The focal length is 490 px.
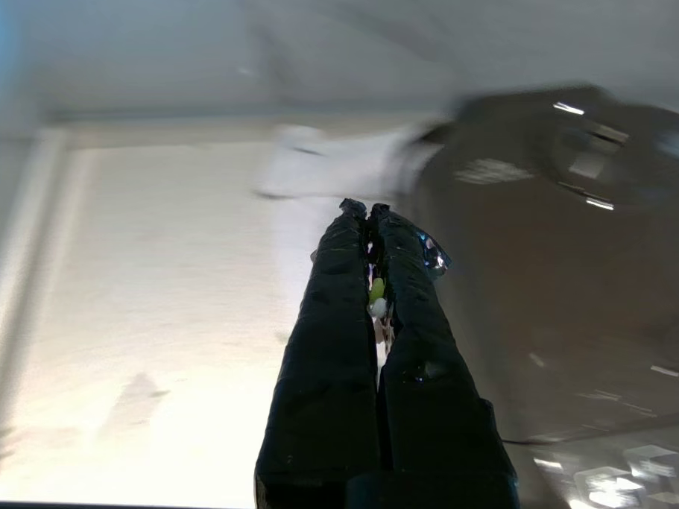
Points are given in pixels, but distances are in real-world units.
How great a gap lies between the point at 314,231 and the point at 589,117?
30.8 cm

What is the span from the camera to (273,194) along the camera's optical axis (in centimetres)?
60.3

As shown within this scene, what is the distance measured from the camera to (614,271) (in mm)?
319

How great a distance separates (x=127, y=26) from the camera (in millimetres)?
526

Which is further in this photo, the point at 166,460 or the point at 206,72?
the point at 206,72

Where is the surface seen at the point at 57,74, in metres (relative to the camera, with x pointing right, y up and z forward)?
(-0.336, 0.214, 0.559)

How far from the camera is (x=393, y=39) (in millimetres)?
580

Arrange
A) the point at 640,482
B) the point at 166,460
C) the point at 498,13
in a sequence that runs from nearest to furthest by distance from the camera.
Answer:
the point at 640,482
the point at 166,460
the point at 498,13

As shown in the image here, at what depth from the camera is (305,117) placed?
25.70 inches

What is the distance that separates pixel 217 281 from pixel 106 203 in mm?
184

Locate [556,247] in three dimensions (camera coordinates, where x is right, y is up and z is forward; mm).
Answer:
(144, 4, 328)

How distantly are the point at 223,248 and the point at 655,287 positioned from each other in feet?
1.373

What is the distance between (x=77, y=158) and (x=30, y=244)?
0.165 m

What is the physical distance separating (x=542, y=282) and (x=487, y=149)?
11.6cm

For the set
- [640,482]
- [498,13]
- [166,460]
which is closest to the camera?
[640,482]

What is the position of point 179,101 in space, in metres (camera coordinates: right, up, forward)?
(-0.206, 0.195, 0.611)

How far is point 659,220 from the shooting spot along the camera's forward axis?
1.112ft

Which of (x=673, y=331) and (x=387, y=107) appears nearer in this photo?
(x=673, y=331)

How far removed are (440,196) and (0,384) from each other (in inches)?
16.58

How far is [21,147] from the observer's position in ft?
1.696

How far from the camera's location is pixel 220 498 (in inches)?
16.06

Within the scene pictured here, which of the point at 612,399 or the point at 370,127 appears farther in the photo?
the point at 370,127

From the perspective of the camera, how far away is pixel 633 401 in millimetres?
276
